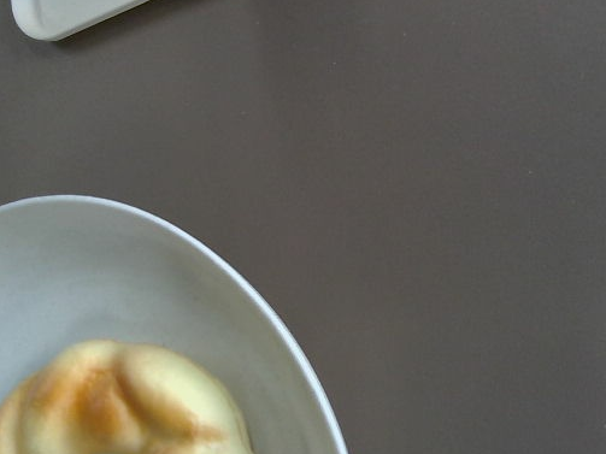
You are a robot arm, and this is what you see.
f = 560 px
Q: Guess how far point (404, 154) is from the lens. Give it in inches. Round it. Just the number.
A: 12
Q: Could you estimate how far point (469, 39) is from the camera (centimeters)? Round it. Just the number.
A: 30
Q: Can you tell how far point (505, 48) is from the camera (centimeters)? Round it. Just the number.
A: 29
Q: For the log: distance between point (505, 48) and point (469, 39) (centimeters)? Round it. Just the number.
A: 2
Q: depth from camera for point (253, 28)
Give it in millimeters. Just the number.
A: 341
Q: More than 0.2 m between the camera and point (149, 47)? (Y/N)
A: Y
